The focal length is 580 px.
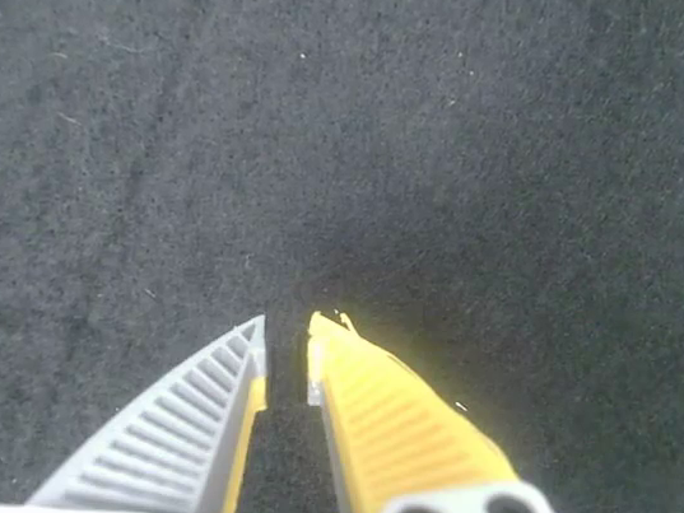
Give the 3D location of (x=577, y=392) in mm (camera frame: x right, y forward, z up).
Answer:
(65, 162, -38)

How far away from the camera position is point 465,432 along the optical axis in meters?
0.094

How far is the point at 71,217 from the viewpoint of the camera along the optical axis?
13.6 centimetres

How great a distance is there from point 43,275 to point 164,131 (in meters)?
0.045

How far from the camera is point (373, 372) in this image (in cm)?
11.1

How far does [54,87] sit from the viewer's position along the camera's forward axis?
0.130 m

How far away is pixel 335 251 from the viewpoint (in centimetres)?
14.5

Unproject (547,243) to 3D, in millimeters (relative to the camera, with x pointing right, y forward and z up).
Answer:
(53, 151, 3)

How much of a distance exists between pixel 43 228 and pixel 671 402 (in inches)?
6.80

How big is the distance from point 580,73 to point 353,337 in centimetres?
8.6

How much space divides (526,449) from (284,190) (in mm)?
99

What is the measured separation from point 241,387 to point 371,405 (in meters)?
0.025

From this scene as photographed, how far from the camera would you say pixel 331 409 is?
105mm

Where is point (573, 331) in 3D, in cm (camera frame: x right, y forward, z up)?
(6.2, 15.8, -2.0)

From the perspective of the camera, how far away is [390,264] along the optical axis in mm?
147

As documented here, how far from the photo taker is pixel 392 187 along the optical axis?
0.468 feet

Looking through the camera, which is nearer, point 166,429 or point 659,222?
point 166,429

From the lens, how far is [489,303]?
153 millimetres

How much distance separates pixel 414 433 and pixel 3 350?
0.105 m

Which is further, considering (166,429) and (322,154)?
(322,154)

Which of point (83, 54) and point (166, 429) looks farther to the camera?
point (83, 54)
